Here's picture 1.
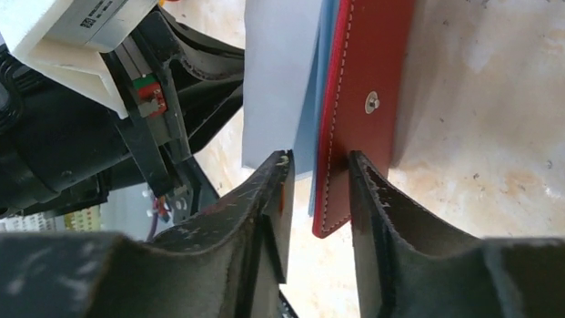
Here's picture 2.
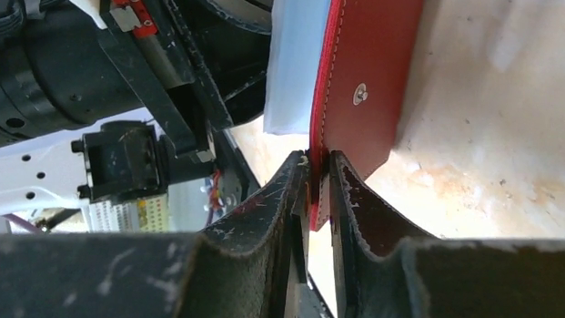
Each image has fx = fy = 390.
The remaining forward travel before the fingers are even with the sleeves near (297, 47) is 1.2 inches.
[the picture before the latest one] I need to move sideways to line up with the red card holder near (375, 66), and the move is 0.9 inches right.
